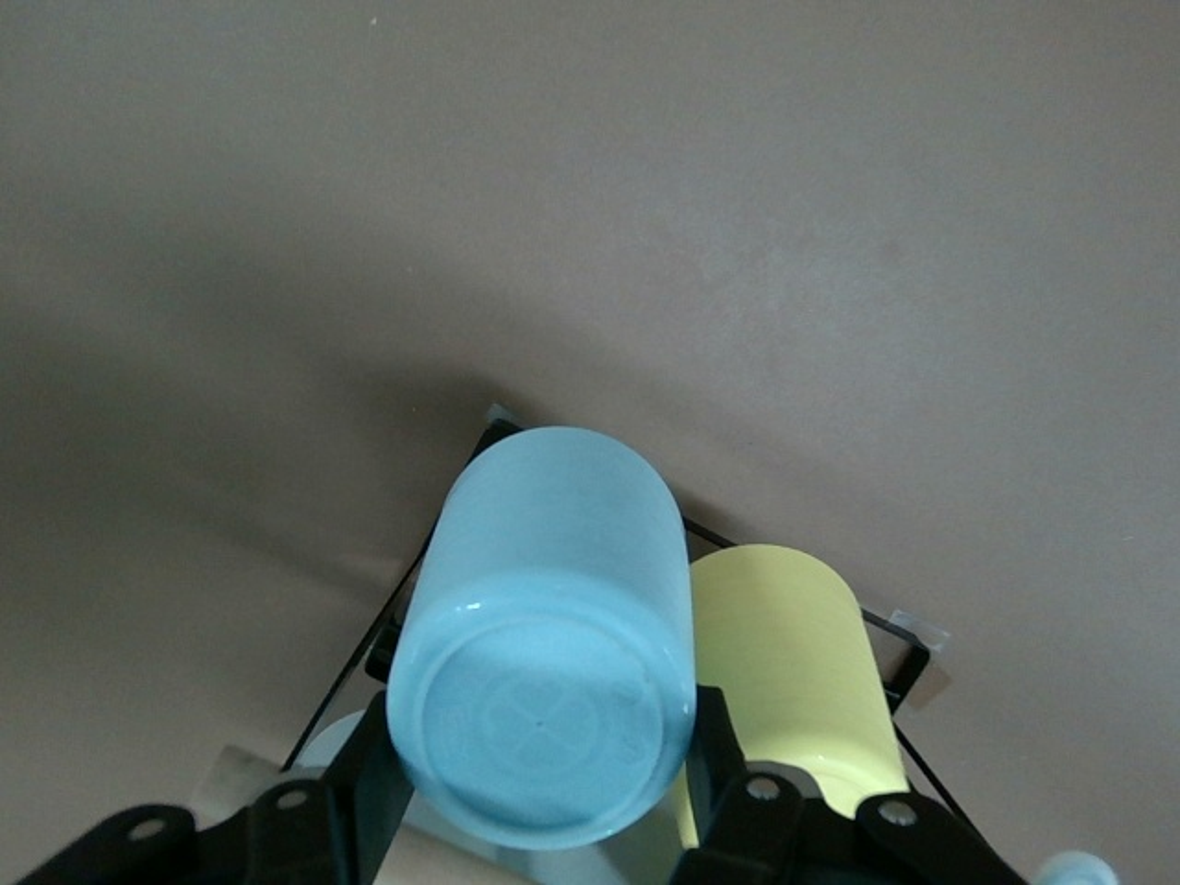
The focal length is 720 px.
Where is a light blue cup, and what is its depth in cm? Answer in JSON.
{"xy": [542, 683], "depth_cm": 13.0}
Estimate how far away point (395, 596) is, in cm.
32.5
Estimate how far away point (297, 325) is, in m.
0.300
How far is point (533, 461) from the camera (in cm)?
17.4
